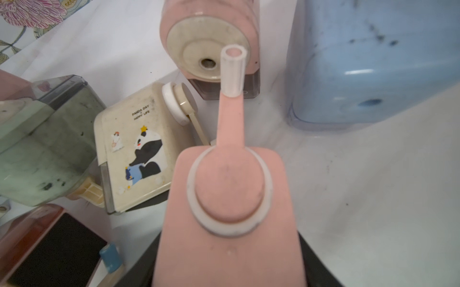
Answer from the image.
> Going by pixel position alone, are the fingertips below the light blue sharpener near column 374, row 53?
Yes.
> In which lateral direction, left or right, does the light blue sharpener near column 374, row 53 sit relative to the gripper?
Confirmed: right.
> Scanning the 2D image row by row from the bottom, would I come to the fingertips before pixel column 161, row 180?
Yes.
